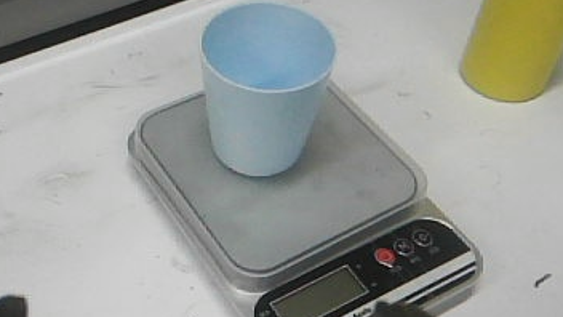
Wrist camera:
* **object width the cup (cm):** 6.4
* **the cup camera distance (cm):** 46.1
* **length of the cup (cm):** 9.9
